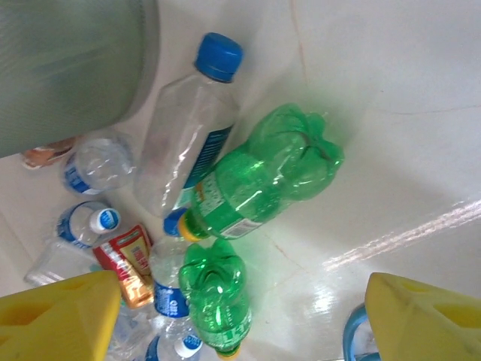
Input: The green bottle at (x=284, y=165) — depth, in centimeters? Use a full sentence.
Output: The green bottle at (x=284, y=165) sits 17.4 centimeters from the camera.
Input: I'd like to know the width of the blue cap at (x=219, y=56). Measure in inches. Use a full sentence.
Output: The width of the blue cap at (x=219, y=56) is 1.1 inches.
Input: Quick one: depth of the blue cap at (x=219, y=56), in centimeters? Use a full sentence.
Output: Along the camera's viewing axis, the blue cap at (x=219, y=56) is 19.3 centimeters out.
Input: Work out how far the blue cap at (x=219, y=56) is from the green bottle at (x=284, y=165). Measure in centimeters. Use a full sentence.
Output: The straight-line distance between the blue cap at (x=219, y=56) and the green bottle at (x=284, y=165) is 8.4 centimeters.
